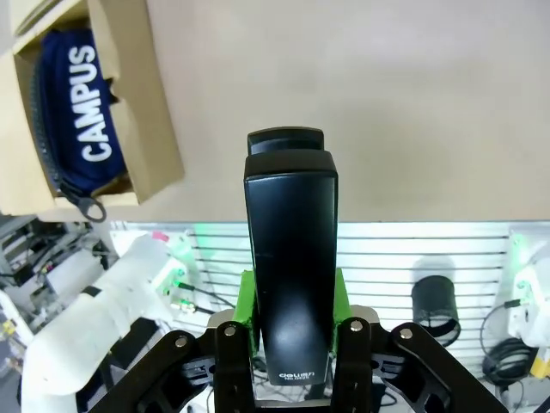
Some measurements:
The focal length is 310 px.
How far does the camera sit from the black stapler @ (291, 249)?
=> 0.097 m
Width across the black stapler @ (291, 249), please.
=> 0.027 m
